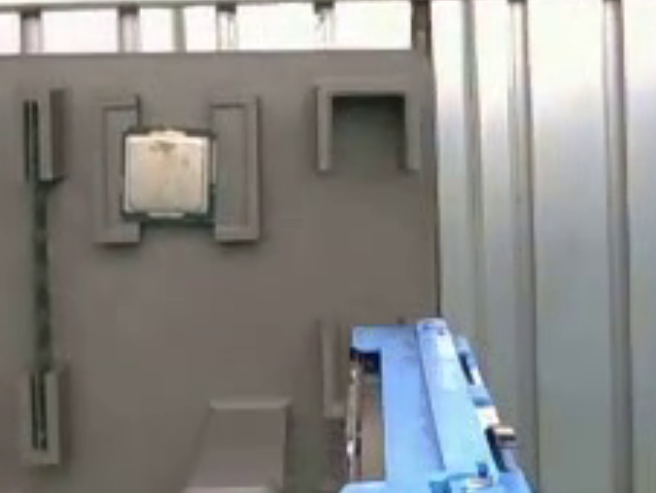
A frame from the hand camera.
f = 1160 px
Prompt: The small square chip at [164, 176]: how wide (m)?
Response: Best guess: 0.034 m.

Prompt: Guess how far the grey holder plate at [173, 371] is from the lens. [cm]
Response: Close to 46.9 cm.

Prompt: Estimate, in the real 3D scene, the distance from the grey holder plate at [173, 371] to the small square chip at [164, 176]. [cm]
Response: Somewhere around 8.1 cm.

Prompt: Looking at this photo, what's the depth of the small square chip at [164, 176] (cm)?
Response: Depth: 45.4 cm.

